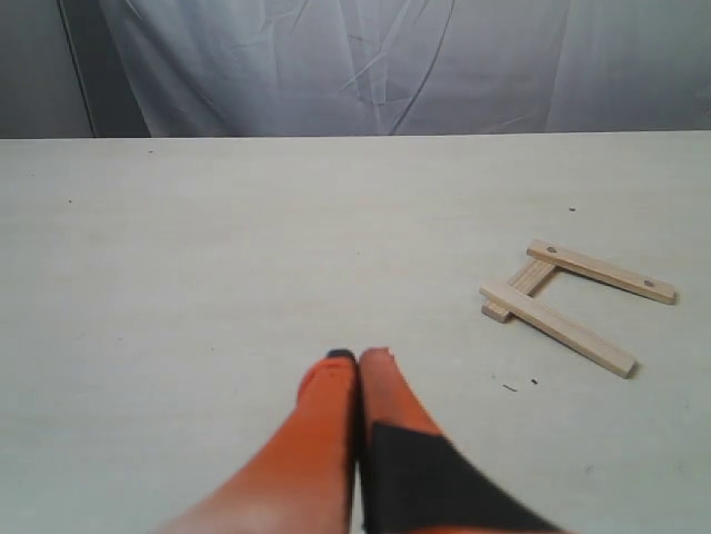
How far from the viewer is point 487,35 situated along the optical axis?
74.1cm

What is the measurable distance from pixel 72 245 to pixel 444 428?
1.132ft

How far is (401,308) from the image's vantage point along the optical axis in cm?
41.2

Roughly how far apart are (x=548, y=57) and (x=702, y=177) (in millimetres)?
267

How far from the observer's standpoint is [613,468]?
30.5 centimetres

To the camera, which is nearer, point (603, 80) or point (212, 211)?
point (212, 211)

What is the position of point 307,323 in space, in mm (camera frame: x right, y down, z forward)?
(-34, 58, 397)

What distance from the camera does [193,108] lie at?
84.3 centimetres

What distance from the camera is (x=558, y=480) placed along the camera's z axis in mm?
298

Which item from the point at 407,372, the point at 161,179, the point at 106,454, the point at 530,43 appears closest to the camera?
the point at 106,454

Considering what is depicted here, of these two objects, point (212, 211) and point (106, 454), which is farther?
point (212, 211)

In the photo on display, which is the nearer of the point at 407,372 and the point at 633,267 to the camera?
the point at 407,372

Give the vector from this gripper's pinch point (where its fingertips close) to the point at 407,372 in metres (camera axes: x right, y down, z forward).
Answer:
(0.033, 0.053, 0.240)

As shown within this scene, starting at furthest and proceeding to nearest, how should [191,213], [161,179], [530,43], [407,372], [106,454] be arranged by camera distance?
[530,43] → [161,179] → [191,213] → [407,372] → [106,454]

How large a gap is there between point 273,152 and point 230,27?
0.762ft

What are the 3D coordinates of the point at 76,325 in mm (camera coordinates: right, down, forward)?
(-196, 58, 390)

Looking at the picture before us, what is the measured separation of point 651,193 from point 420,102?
342mm

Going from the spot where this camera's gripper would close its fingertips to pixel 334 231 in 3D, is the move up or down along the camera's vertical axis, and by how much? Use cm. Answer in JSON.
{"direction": "up", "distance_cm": 4.2}

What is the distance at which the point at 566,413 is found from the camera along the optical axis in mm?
336

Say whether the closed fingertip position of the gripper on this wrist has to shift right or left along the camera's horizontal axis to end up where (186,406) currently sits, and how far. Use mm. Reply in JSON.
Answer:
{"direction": "left", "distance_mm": 103}

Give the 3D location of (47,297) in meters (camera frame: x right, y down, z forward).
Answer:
(-0.230, 0.041, 0.414)

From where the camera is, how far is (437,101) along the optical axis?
79.4cm

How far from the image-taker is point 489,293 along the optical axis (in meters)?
0.418

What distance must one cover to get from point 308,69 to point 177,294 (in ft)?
1.486

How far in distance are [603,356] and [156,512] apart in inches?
11.40

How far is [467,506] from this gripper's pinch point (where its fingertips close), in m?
0.057

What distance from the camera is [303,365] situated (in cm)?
36.2
